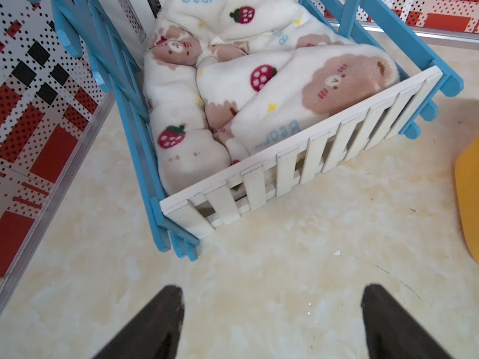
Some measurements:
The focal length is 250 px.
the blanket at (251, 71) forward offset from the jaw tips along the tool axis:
22.6 cm.
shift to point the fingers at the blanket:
Left by 1.9 cm, then up by 4.1 cm.
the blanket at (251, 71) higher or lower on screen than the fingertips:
Higher.
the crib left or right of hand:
Left.
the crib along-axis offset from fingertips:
10.2 cm.
